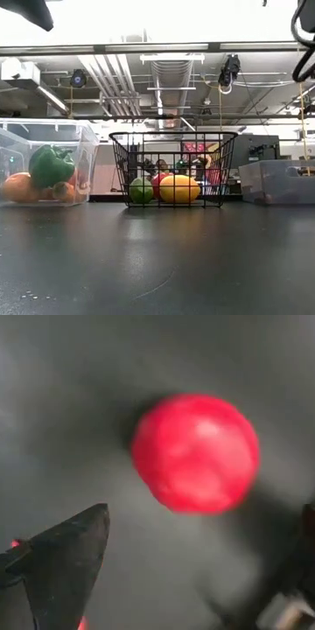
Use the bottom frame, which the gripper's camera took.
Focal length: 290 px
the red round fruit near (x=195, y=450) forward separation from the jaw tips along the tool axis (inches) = 1.7
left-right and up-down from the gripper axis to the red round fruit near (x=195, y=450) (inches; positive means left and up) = (0.2, 0.6)
